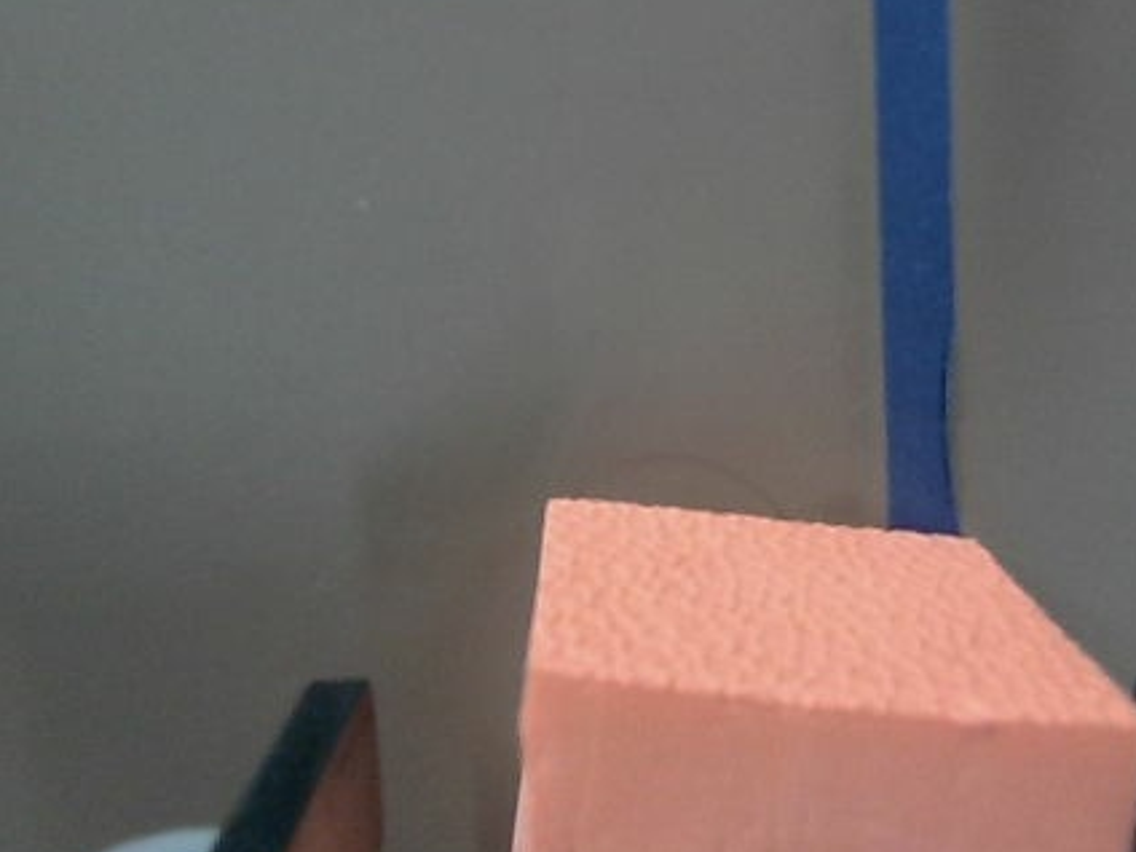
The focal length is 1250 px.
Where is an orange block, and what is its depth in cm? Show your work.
Location: (831, 797)
Edge pixels: (523, 777), (1135, 826)
Apparent size = √((1135 - 523)² + (826 - 777)²) = 614 px
True size ≈ 5.6 cm
Distance from the camera = focal length × true size / apparent size = 1250 × 5.6 / 614 = 11.4 cm
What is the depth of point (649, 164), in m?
0.166
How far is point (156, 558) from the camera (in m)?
0.172
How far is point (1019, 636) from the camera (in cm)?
13.1
